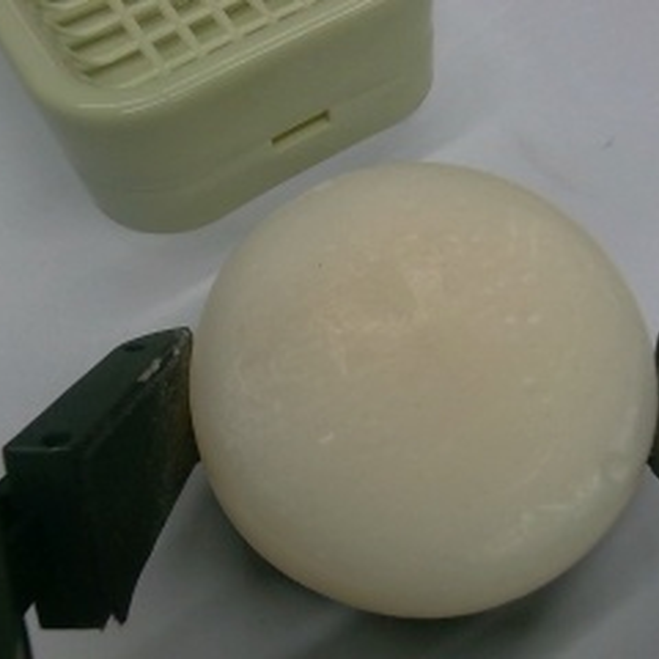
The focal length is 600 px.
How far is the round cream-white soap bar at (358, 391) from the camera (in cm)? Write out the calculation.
True span ≈ 6.0 cm
Opposite edges: (190, 391), (654, 391)
Apparent span = 654 − 190 = 464 px
Distance = focal length × true span ÷ apparent span = 600 × 6.0 ÷ 464 = 7.8 cm
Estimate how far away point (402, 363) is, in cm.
7.3
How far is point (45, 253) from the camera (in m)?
0.126
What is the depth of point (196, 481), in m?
0.104
